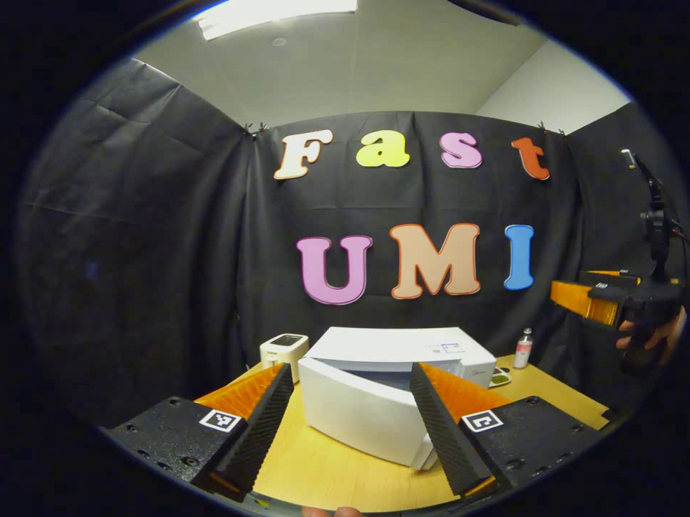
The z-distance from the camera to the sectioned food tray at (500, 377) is 534 mm.
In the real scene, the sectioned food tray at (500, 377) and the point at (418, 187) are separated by 864 mm, point to point.
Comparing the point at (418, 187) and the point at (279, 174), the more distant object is the point at (279, 174).
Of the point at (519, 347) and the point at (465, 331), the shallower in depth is the point at (519, 347).
